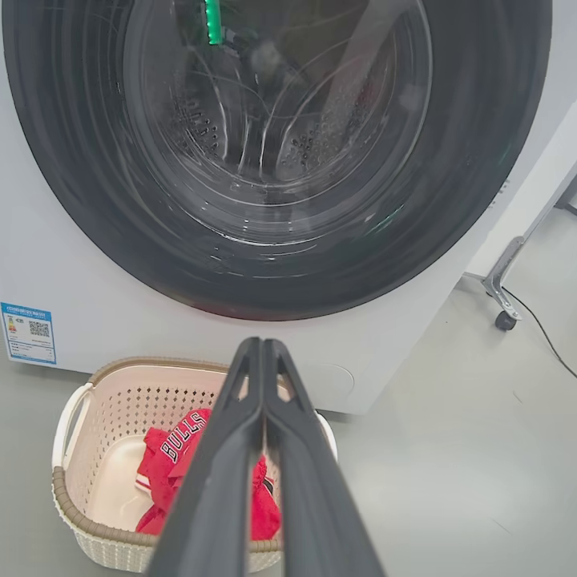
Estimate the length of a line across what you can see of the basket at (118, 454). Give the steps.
True span ≈ 20.1 cm
Endpoints: (80, 546), (159, 358)
Span in pixels = √((159 - 80)² + (546 - 358)²) = 204 px
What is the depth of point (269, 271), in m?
0.42
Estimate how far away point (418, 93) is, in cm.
36.0
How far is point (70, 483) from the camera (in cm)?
35.9
